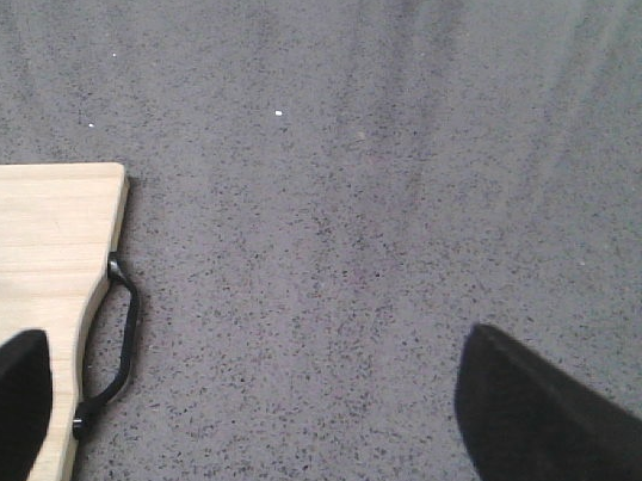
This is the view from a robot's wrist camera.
- L/R offset from the jaws to the black handle: left 2.8 in
- the black handle approach depth from the fingertips: 6.9 in
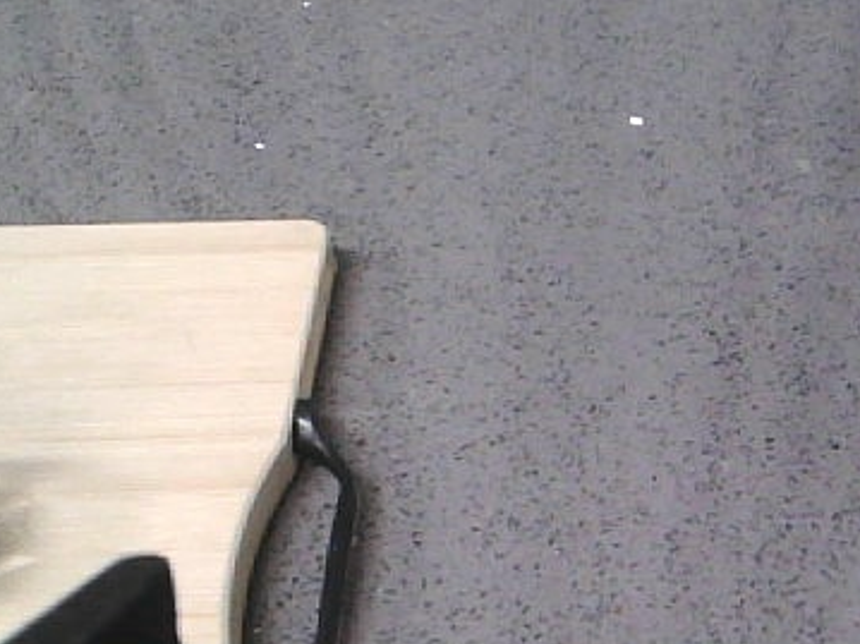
- L/R offset from the jaws to the black handle: left 2.8 in
- the black handle approach depth from the fingertips: 6.5 in
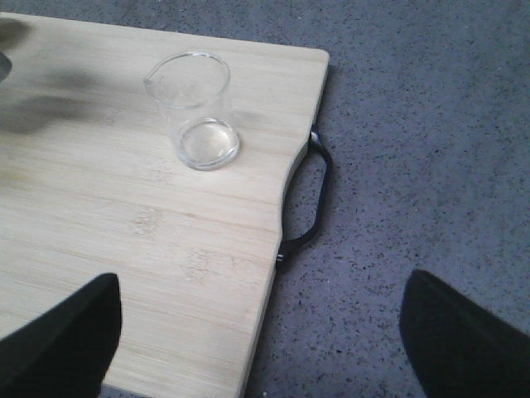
- L/R offset from the jaws to the black handle seen at (290, 246): right 0.5 in
- the black handle seen at (290, 246) approach depth from the fingertips: 4.5 in
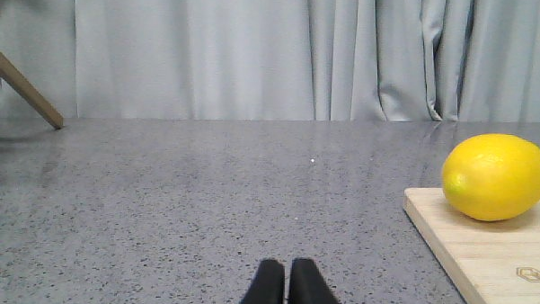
- L/R offset from the jaws to the lemon: right 5.7 in
- the lemon approach depth from the fingertips: 7.3 in
